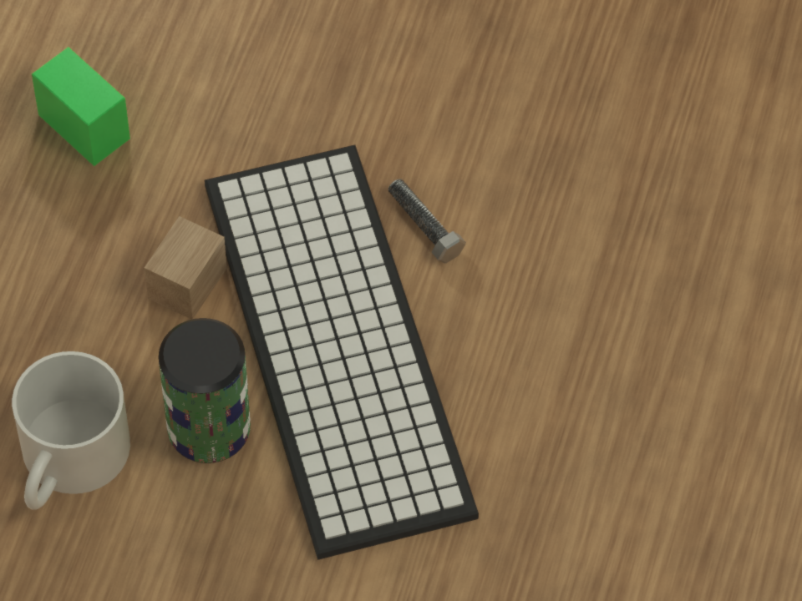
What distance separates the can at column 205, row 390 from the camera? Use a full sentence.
The range from the camera to the can at column 205, row 390 is 2.28 meters.
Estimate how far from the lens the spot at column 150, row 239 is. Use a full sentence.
The distance between the camera and the spot at column 150, row 239 comes out to 2.49 meters.
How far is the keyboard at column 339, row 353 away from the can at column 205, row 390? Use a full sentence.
The direct distance between the keyboard at column 339, row 353 and the can at column 205, row 390 works out to 0.17 meters.
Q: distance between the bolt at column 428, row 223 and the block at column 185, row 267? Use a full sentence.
The distance of the bolt at column 428, row 223 from the block at column 185, row 267 is about 0.21 meters.
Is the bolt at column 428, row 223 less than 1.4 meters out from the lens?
nope
